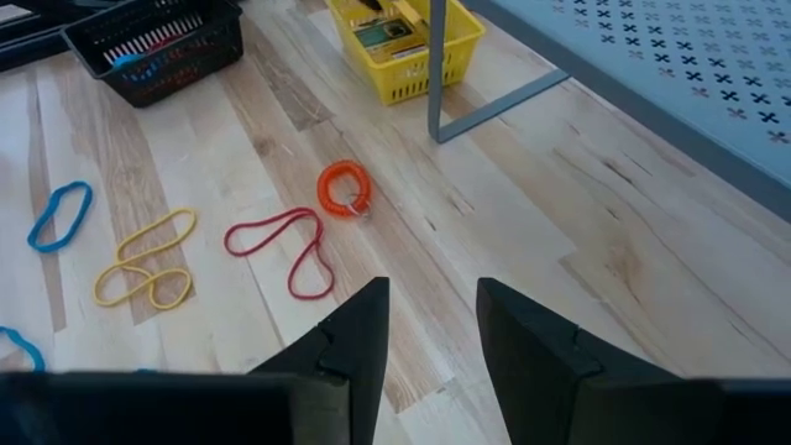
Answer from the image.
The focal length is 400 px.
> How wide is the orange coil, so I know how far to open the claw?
It's about 4.4 centimeters across.
